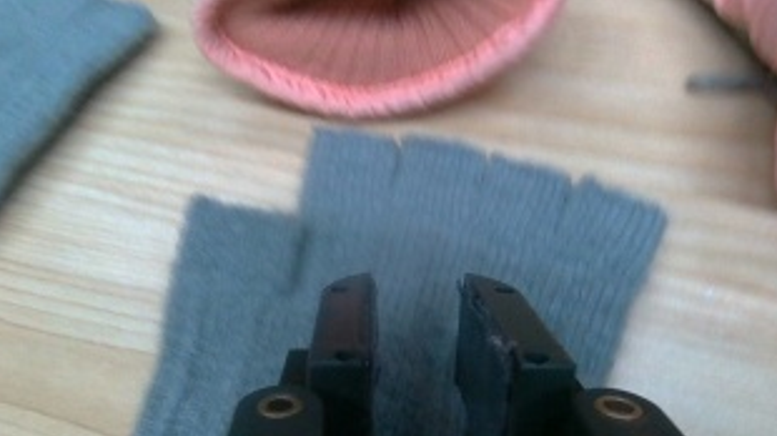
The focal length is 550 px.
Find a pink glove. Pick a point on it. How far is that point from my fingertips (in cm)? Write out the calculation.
Where the fingertips would meet: at (405, 329), depth ~ 11.2 cm
Pink glove: at (349, 56), depth ~ 15.7 cm
Forward = object depth - fingertip depth = 15.7 - 11.2 = 4.5 cm
Right of the fingertips ~ -1.3 cm
Down from the fingertips ~ -7.6 cm
Straight-line distance = sqrt(forward**2 + right**2 + down**2) = sqrt(4.5**2 + (-1.3)**2 + (-7.6)**2) = 8.9 cm
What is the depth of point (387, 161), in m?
0.16
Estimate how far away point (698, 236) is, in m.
0.14
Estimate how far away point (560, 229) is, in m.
0.15
